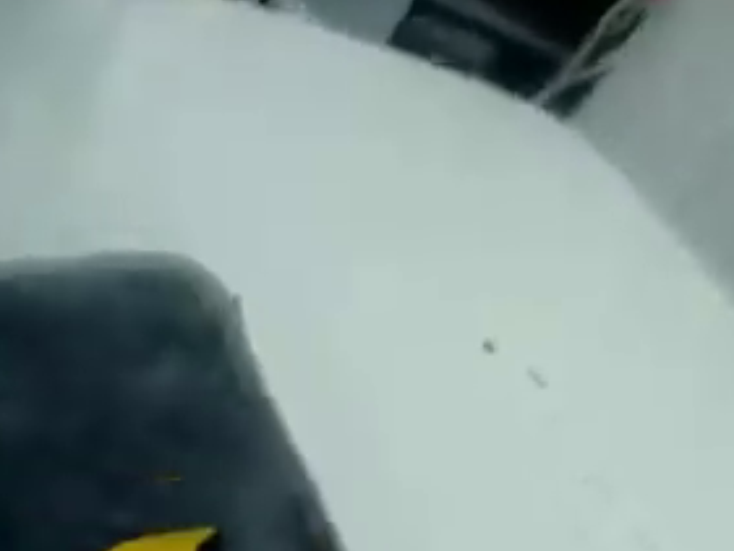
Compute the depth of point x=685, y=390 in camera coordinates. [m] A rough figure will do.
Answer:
0.39
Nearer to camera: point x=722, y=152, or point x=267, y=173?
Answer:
point x=267, y=173
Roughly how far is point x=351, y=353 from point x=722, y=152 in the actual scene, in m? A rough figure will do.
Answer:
2.76
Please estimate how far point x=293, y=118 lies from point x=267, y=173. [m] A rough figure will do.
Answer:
0.09
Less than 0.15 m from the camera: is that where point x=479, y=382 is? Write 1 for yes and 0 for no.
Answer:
0
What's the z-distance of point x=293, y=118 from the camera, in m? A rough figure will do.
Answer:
0.42
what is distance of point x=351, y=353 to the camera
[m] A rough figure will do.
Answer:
0.27
